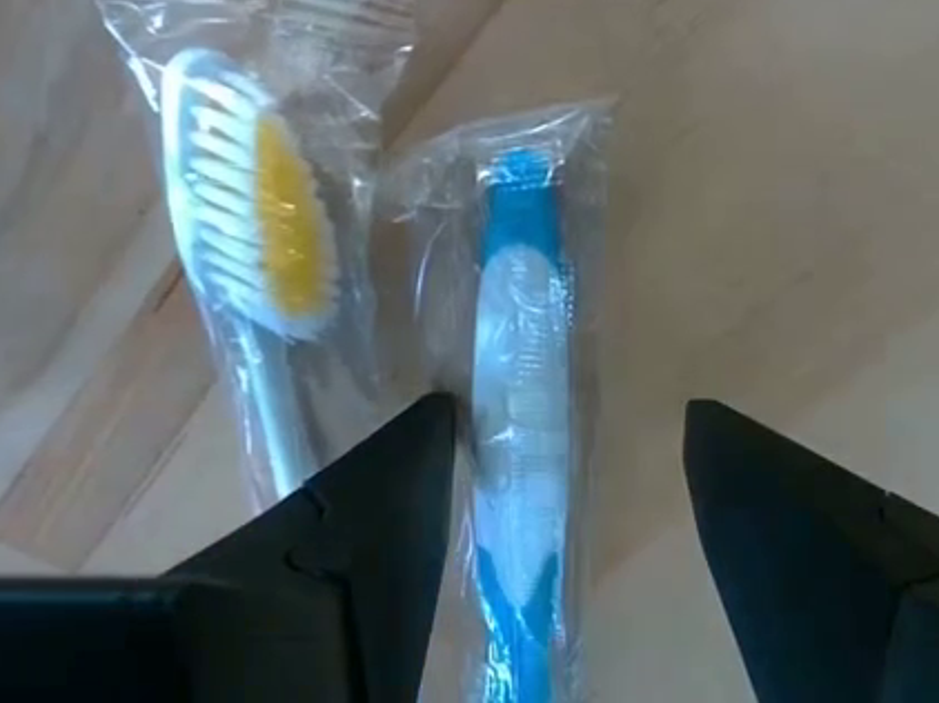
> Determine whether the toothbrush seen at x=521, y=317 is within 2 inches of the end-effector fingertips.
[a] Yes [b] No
a
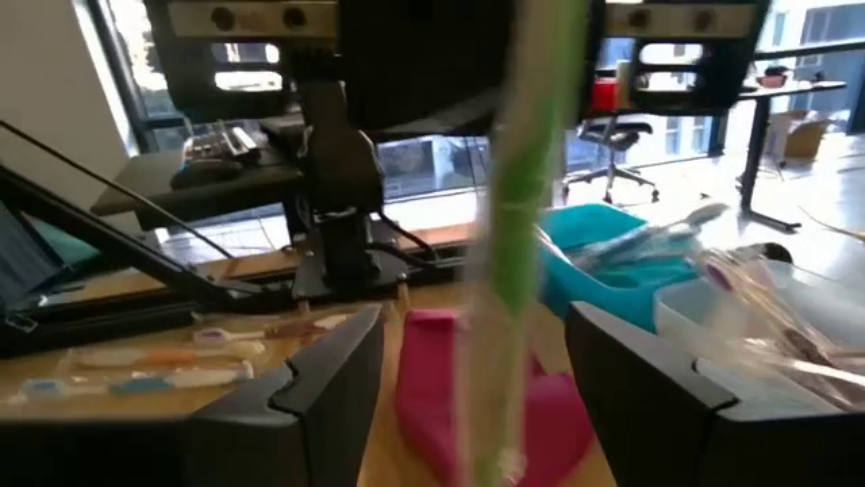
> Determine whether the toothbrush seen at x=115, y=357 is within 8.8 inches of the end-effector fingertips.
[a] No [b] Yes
a
